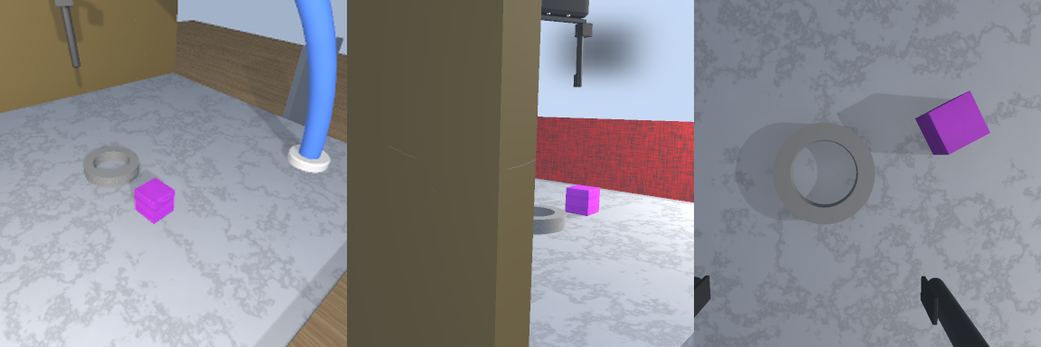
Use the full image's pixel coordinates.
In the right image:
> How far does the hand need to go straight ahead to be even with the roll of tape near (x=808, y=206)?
Close to 0.205 m.
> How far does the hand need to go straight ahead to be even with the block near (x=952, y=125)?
Close to 0.191 m.
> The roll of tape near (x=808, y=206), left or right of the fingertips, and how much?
Close to 0.027 m left.
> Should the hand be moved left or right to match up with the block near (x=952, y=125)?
Right, that's it.
